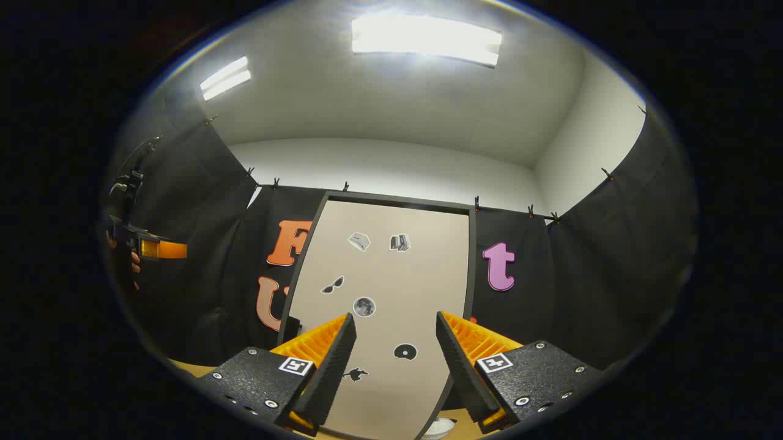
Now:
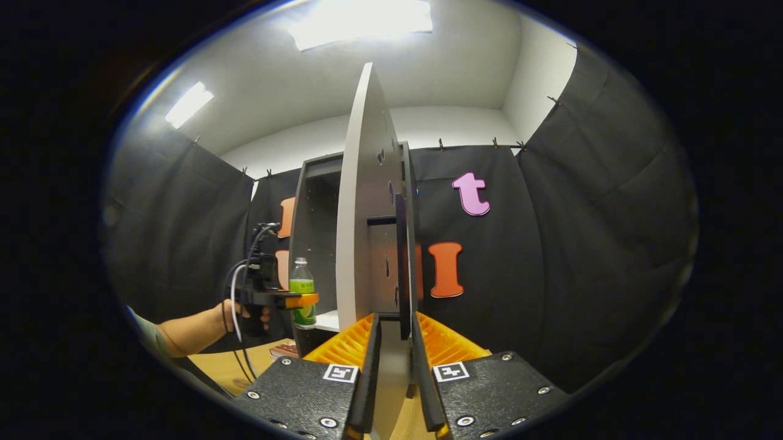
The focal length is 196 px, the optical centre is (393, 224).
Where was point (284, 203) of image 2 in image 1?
[284, 223]
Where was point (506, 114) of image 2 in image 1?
[537, 176]
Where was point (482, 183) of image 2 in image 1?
[512, 256]
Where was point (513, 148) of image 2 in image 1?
[546, 219]
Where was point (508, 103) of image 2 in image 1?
[542, 164]
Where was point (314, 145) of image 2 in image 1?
[331, 165]
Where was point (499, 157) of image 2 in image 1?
[532, 228]
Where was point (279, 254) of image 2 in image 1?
[262, 281]
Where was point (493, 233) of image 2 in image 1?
[512, 310]
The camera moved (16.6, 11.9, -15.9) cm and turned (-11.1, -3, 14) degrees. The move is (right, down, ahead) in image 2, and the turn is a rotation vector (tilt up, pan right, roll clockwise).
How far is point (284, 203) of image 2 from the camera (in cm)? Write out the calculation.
Same point in image 1: (284, 223)
Lens distortion: too large to triangulate
Depth by eye ≈ 127.5 cm
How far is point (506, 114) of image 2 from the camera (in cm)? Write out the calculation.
Same point in image 1: (537, 176)
Lens distortion: too large to triangulate
Depth by eye ≈ 172.7 cm
